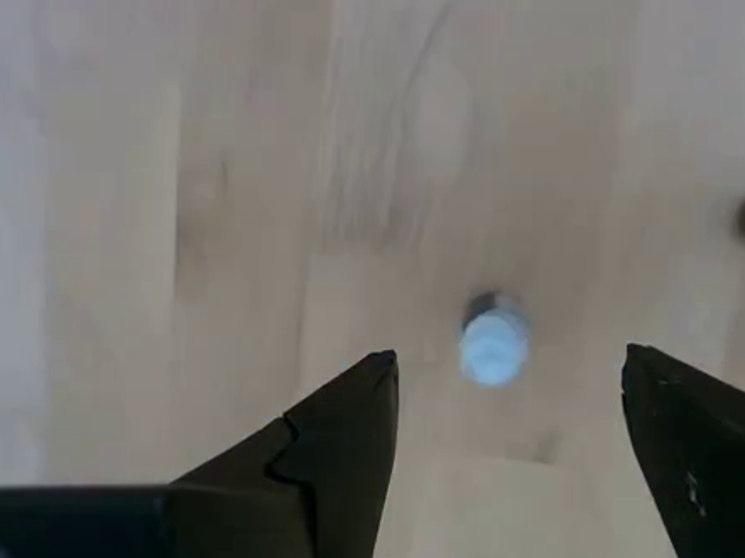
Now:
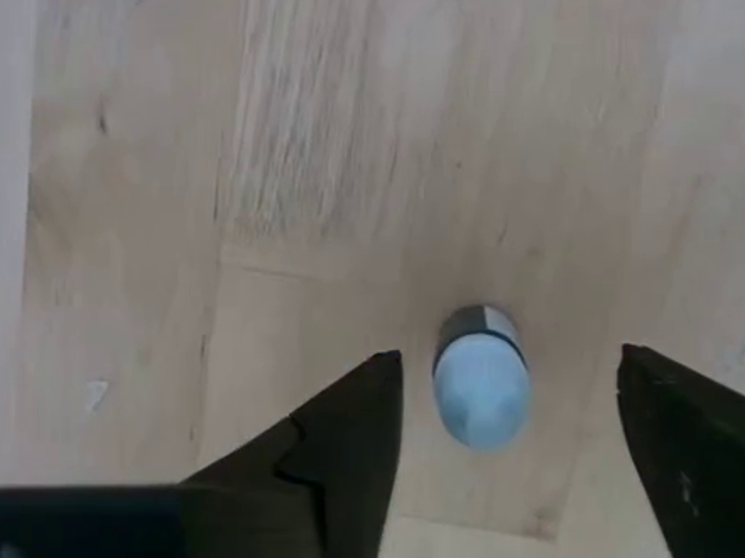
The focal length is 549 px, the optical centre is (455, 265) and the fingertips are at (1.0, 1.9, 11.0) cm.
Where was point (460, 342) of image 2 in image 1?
[479, 317]
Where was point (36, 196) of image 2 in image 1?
[180, 229]
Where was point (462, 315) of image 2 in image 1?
[479, 300]
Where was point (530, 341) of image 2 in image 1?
[530, 316]
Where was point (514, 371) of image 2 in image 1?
[519, 339]
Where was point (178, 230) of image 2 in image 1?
[279, 247]
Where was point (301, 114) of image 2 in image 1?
[362, 164]
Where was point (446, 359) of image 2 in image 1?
[468, 328]
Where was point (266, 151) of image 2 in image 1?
[339, 190]
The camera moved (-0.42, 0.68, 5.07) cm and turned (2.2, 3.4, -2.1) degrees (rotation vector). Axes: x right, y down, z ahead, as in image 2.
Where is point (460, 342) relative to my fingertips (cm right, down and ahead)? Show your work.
In image 1: (479, 317)
Lens distortion: small
Corrected for the turn = (479, 317) rotated by (-2.2, -3.4, 2.1) degrees = (444, 339)
Parallax in x = 444 - 460 = -16 px
Pixels from centre = 444 - 455 = -11 px
Depth = (focal length * move right - pixels from centre * move ahead) / parallax = (549 * (-0.42) - (-11) * 5.07) / (-16) = (-230.58 - (-55.77)) / (-16) = -174.81 / (-16) = 10.9 cm
Right of the camera = (x - centre x) * depth / focal length = (460 - 455) * 10.9 / 549 = 0.1 cm
Down from the camera = (y - centre y) * depth / focal length = (342 - 265) * 10.9 / 549 = 1.5 cm
From the fingertips = (right, down, depth) - fingertips = (0.1, 1.5, 10.9) - (1.0, 1.9, 11.0) = (-0.9, -0.4, -0.1) cm
Between the fingers? yes
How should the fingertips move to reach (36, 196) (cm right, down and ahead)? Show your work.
In image 1: (180, 229)
Lens distortion: small
Corrected for the turn = (180, 229) rotated by (-2.2, -3.4, 2.1) degrees = (140, 238)
Parallax in x = 140 - 36 = 104 px
Pixels from centre = 140 - 455 = -315 px
Depth = (focal length * move right - pixels from centre * move ahead) / parallax = (549 * (-0.42) - (-315) * 5.07) / 104 = (-230.58 - (-1597.05)) / 104 = 1366.47 / 104 = 13.1 cm
Right of the camera = (x - centre x) * depth / focal length = (36 - 455) * 13.1 / 549 = -10.0 cm
Down from the camera = (y - centre y) * depth / focal length = (196 - 265) * 13.1 / 549 = -1.6 cm
From the fingertips = (right, down, depth) - fingertips = (-10.0, -1.6, 13.1) - (1.0, 1.9, 11.0) = (-11.0, -3.5, 2.1) cm
Between the fingers? no
